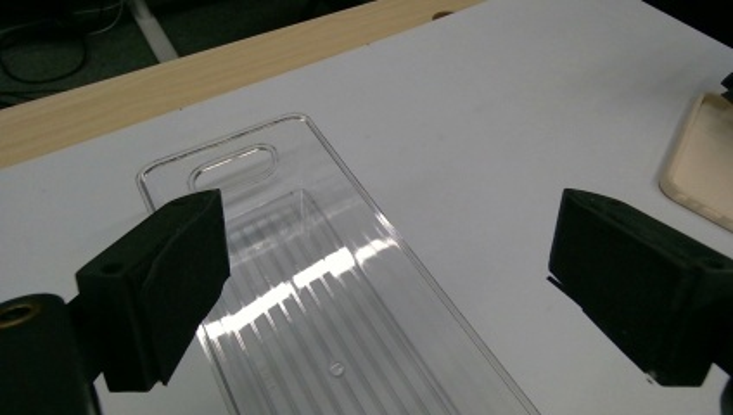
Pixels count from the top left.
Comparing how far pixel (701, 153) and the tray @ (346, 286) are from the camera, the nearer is the tray @ (346, 286).
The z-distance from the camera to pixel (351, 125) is 329 mm.
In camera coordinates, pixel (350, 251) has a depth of 260 mm.
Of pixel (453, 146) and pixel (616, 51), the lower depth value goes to pixel (453, 146).
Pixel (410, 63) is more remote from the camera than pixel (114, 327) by 325 mm.
